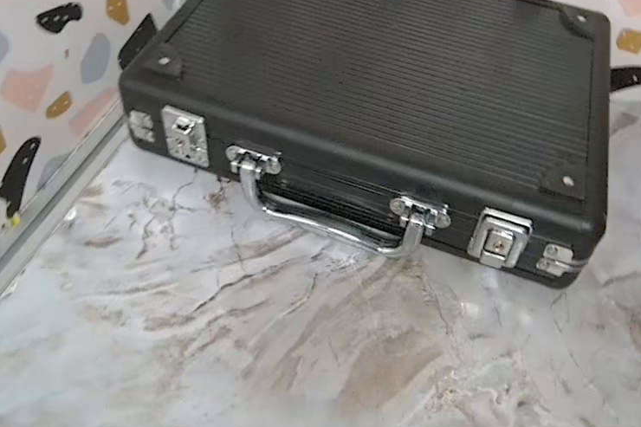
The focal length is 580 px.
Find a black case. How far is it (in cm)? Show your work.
Pixel: (417, 84)
Endpoints: (159, 33), (606, 157)
Span in pixels = √((606 − 159)² + (157 − 33)²) = 464 px
Real span ≈ 29.2 cm
Distance = focal length × real span ÷ span in pixels = 580 × 29.2 ÷ 464 = 36.5 cm
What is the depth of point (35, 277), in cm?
34.8
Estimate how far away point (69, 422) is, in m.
0.293
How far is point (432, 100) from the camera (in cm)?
36.3
